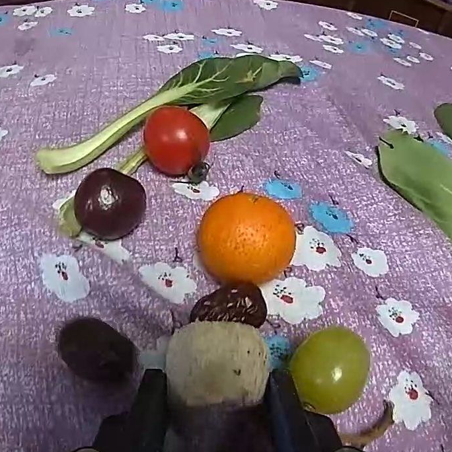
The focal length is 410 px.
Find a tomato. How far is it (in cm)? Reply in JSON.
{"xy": [176, 139], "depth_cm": 17.6}
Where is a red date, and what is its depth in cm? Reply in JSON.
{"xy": [229, 303], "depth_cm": 13.3}
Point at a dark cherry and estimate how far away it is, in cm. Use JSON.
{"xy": [108, 204], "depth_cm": 15.3}
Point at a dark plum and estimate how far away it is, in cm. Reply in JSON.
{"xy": [95, 349], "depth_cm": 11.8}
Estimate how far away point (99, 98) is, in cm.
23.4
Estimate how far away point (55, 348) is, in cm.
13.0
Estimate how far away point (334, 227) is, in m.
0.182
